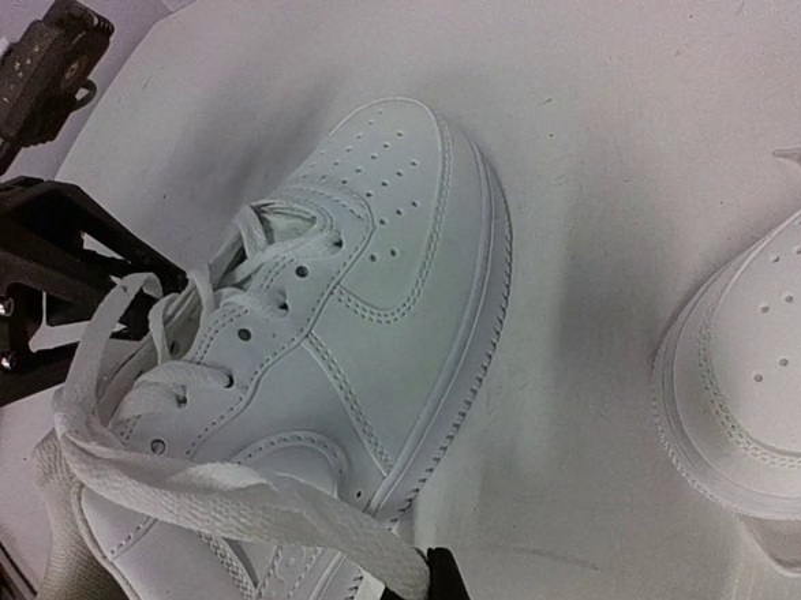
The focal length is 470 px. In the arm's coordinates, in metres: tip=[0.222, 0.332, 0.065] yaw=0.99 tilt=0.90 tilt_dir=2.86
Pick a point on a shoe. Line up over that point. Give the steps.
Shoe: at (298, 389)
Going straight down, the gripper lands at: (504, 539)
Error right in the picture ≈ -0.042 m
Error up in the picture ≈ 0.044 m
Picture right, in the arm's axes = (cos(yaw), sin(yaw)) = (cos(0.99), sin(0.99)) = (0.549, 0.836)
Picture up, in the arm's axes = (-sin(yaw), cos(yaw)) = (-0.836, 0.549)
Move = error right × picture right + error up × picture up = -0.042 × (0.549, 0.836) + 0.044 × (-0.836, 0.549) = (-0.060, -0.011) m
Target = tip + move = (0.222, 0.332) + (-0.060, -0.011) = (0.162, 0.321) m
Distance to move = √((-0.060)² + (-0.011)²) = 0.061 m
Lined up before the move (within 0.02 m)? 0.061 ≥ 0.02, so no
